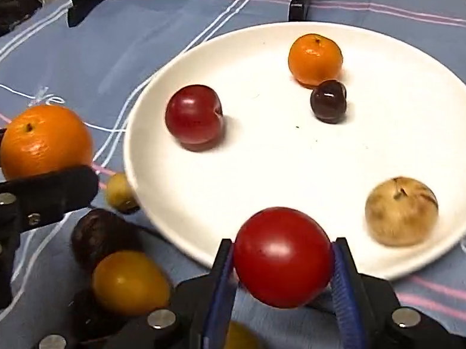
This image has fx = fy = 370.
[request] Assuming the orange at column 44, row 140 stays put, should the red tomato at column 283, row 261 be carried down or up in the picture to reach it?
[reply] up
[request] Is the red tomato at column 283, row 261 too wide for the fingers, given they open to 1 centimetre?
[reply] yes
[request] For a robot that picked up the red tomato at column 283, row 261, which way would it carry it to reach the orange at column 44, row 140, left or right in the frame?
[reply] left
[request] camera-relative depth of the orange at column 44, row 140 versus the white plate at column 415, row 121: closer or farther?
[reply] closer
